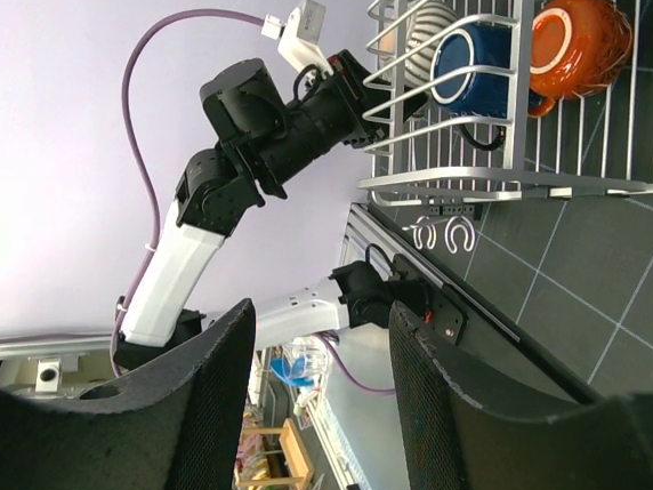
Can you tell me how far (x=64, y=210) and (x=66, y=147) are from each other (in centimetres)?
11.0

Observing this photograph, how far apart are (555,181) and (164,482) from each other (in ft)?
0.907

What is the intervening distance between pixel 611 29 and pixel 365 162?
58.7cm

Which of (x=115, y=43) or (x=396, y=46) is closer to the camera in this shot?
(x=396, y=46)

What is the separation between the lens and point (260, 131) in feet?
1.361

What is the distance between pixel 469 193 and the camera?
1.535ft

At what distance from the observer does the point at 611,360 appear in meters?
0.417

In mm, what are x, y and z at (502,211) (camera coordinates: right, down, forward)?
(218, -41, 548)

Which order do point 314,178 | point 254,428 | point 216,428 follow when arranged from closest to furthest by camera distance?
point 216,428
point 314,178
point 254,428

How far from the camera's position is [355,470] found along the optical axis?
91.6 cm

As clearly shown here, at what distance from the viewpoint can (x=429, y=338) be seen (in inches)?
4.13

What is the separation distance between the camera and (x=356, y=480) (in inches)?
36.03

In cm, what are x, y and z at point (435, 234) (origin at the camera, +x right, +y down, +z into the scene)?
(13.8, -1.3, 56.4)

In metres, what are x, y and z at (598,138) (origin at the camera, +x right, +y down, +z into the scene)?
(0.263, -0.103, 0.427)

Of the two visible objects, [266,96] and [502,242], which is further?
[502,242]

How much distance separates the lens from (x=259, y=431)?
4.192m

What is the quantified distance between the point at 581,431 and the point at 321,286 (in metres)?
0.600

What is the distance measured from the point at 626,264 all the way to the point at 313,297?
370 millimetres

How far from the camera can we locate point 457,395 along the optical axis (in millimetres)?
68

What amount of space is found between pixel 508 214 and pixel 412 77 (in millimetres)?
199

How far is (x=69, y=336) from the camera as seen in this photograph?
0.854 m

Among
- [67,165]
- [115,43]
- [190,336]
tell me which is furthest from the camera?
[67,165]

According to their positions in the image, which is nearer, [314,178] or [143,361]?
[143,361]
